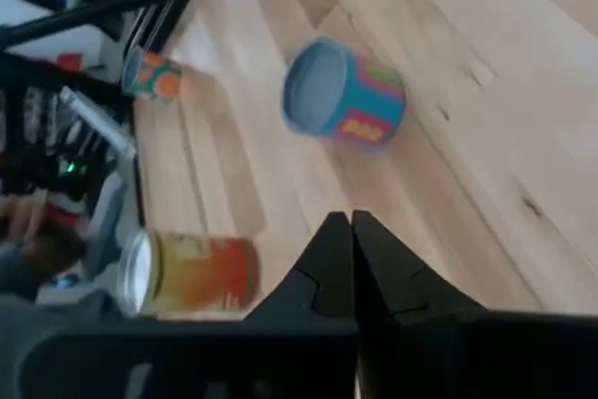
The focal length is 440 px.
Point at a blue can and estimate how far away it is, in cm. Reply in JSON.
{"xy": [342, 91], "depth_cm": 26.8}
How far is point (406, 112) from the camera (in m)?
0.296
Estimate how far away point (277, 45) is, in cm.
44.4
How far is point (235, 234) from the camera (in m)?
0.429
